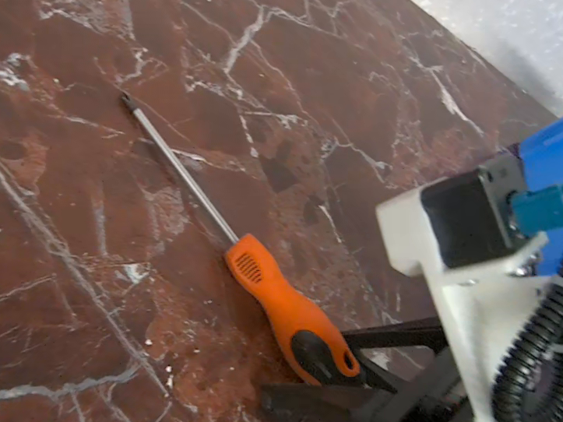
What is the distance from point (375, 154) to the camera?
16.81 inches

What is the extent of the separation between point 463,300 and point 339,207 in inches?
7.04

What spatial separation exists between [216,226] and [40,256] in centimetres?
10.2

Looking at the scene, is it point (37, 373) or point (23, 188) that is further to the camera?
point (23, 188)

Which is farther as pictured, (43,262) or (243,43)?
(243,43)

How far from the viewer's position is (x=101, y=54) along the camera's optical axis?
0.940ft

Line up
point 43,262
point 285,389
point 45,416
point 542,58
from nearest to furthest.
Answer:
point 45,416 < point 43,262 < point 285,389 < point 542,58

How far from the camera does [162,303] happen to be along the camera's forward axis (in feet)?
0.834

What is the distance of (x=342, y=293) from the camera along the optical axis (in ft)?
1.127

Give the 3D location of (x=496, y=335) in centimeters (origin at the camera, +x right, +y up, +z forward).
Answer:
(7.6, -4.3, 20.1)

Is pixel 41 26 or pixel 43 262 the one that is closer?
pixel 43 262

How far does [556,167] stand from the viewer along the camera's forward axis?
56.3 cm

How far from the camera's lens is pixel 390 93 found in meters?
0.476

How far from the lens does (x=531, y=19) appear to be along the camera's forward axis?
0.653 metres

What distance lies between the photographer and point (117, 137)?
0.895 feet

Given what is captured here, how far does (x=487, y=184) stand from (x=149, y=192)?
0.531 feet

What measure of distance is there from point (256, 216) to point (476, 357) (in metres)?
0.155

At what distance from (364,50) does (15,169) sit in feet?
1.079

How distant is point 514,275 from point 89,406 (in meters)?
0.173

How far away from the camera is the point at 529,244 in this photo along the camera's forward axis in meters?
0.196

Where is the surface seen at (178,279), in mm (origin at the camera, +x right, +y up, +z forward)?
(-55, -34, 266)

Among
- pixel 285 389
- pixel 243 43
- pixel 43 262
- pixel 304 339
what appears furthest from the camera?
pixel 243 43

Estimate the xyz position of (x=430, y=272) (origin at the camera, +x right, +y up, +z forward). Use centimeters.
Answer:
(5.3, -2.2, 20.4)
